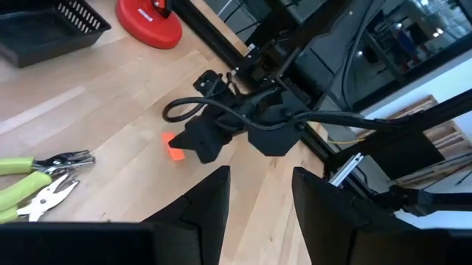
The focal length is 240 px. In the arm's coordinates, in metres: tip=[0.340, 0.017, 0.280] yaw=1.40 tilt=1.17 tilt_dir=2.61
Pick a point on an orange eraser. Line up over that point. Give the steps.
Orange eraser: at (178, 155)
Where the gripper would land: below the picture
Error right in the picture: about 0.072 m
Error up in the picture: about 0.191 m
Picture right, in the arm's axes = (cos(yaw), sin(yaw)) = (cos(1.40), sin(1.40)) = (0.170, 0.985)
Picture up, in the arm's axes = (-sin(yaw), cos(yaw)) = (-0.985, 0.170)
Move = error right * picture right + error up * picture up = 0.072 * (0.170, 0.985) + 0.191 * (-0.985, 0.170) = (-0.176, 0.103) m
Target = tip + move = (0.340, 0.017) + (-0.176, 0.103) = (0.164, 0.120) m
Distance to move = sqrt((-0.176)^2 + 0.103^2) = 0.204 m
Lined up to begin with (within 0.02 m)? 0.204 >= 0.02, so no
